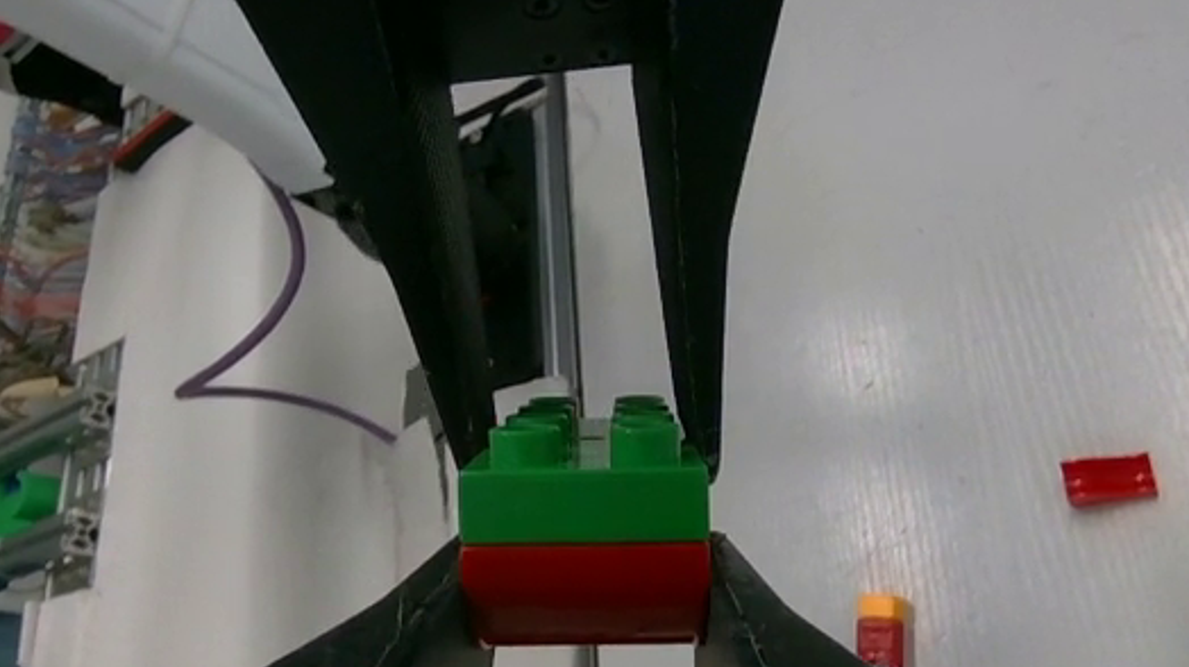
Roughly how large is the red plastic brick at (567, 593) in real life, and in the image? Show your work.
Physical size ≈ 3.2 cm
Edge pixels: (466, 596), (709, 591)
Size in the image = √((709 - 466)² + (596 - 591)²) = 243 px
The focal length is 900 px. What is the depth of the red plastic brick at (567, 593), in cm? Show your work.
Depth = focal length · physical size / size in the image = 900 · 3.2 / 243 = 11.9 cm
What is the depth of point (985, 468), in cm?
38.7
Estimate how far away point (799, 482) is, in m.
0.433
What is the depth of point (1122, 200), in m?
0.385
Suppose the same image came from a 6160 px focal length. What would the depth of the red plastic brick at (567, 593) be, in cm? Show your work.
Depth = focal length · physical size / size in the image = 6160 · 3.2 / 243 = 81.1 cm
